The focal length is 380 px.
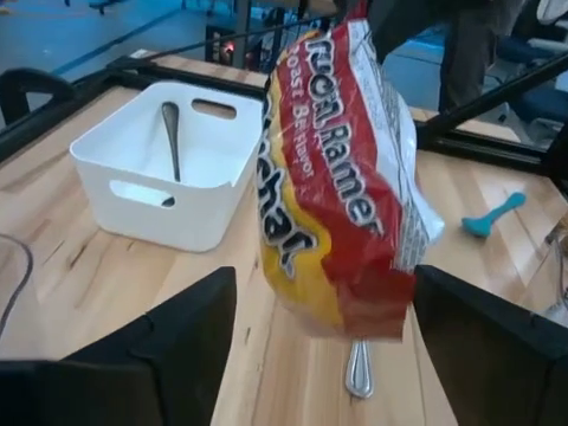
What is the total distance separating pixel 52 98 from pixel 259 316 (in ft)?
1.424

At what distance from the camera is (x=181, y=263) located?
354 mm

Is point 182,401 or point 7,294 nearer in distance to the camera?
point 182,401

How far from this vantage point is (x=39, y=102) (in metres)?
0.541

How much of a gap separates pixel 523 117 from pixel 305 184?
2367mm

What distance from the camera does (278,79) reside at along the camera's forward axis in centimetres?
12.7

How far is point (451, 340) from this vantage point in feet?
0.279

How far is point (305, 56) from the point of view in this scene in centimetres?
12.4

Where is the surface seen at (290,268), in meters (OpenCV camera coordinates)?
(0.002, 0.016, 0.109)

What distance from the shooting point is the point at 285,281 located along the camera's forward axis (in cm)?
11.1

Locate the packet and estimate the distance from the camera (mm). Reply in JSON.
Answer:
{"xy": [340, 179], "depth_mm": 104}

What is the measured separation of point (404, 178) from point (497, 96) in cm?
54.5

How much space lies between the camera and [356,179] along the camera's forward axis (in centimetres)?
10.2

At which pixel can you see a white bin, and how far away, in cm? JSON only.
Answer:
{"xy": [170, 166], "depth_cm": 45.9}

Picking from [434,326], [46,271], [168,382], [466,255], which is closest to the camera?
[168,382]

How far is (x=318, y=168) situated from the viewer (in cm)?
10.8

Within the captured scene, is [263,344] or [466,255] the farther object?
[466,255]

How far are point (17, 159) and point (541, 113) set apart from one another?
2.277m

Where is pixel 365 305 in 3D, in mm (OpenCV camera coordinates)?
(23, 26, 106)
